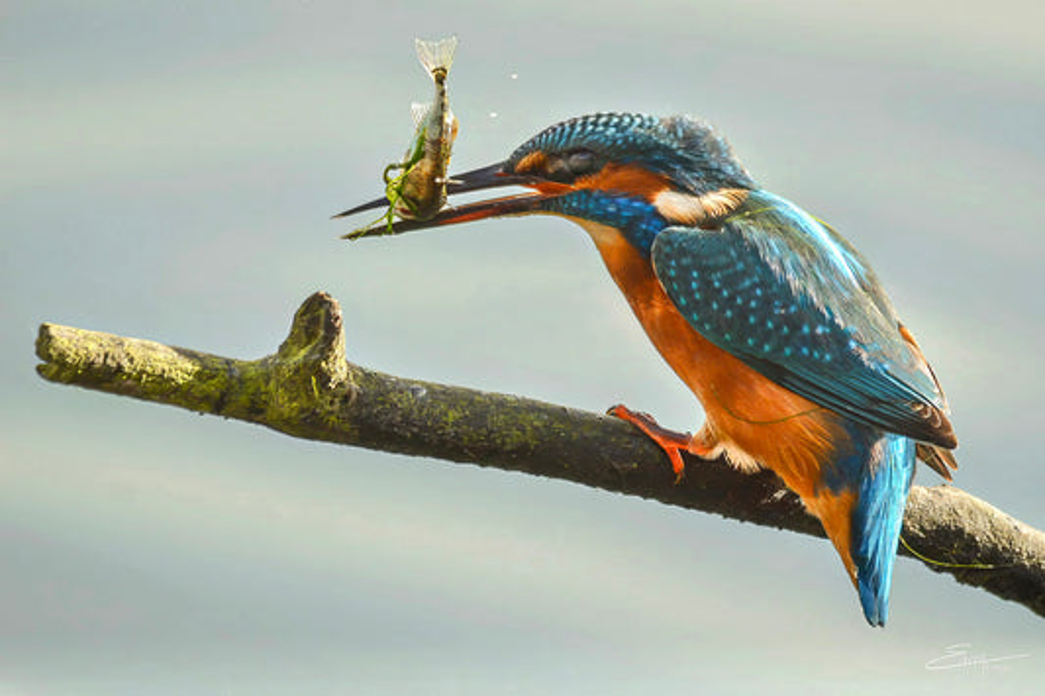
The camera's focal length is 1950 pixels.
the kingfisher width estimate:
57 mm
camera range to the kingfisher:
391 mm
